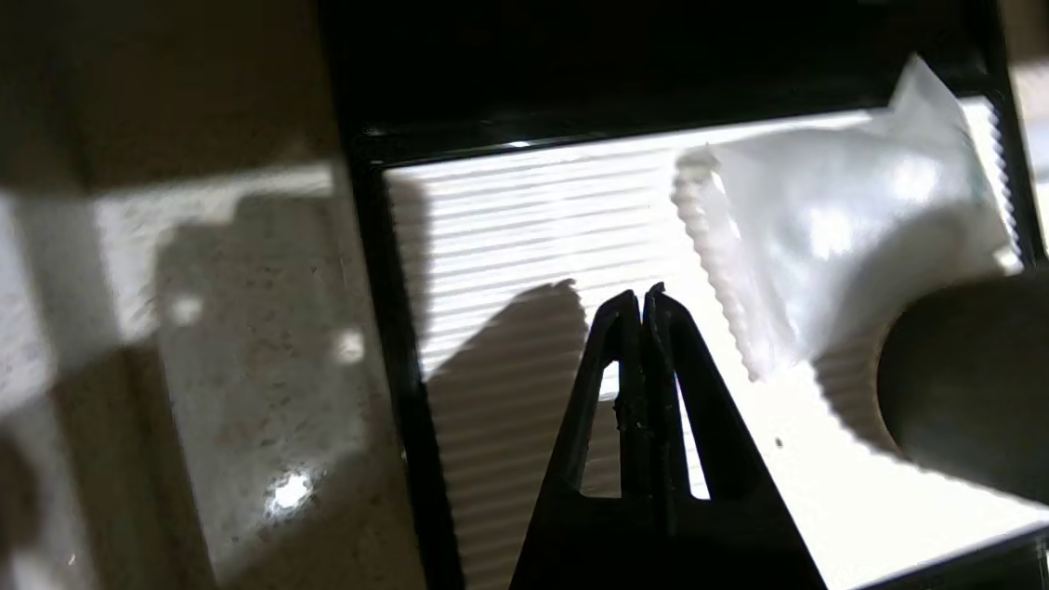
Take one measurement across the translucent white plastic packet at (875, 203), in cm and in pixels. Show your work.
Real size: about 8.5 cm
Edge pixels: (709, 275), (979, 159)
Apparent size = sqrt((979 - 709)^2 + (275 - 159)^2) = 294 px
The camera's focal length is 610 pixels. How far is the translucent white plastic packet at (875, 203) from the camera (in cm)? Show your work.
Distance from the camera = focal length * real size / apparent size = 610 * 8.5 / 294 = 17.6 cm
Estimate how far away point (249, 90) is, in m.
0.206
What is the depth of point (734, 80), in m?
0.179
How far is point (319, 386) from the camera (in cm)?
20.8
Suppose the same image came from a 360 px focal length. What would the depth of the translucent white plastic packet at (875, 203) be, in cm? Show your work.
Distance from the camera = focal length * real size / apparent size = 360 * 8.5 / 294 = 10.4 cm
